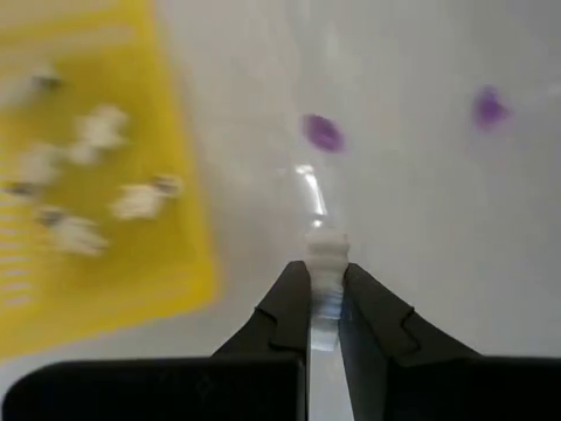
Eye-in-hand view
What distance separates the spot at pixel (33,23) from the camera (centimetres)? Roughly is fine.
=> 18 centimetres
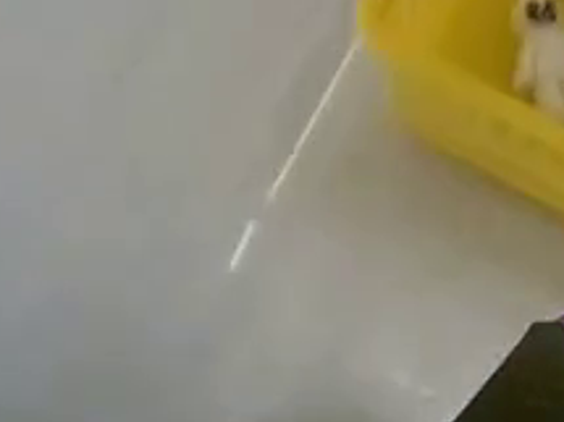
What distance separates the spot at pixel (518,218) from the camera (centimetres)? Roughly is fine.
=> 20 centimetres
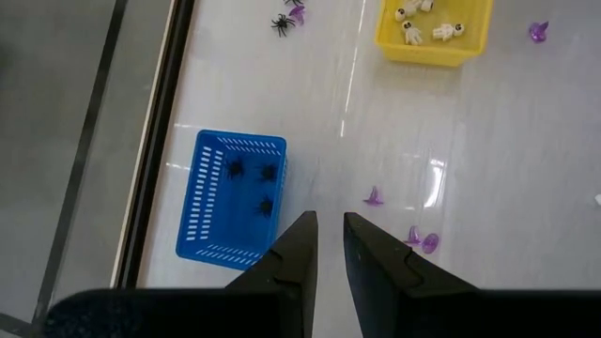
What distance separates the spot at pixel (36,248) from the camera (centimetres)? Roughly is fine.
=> 150 centimetres
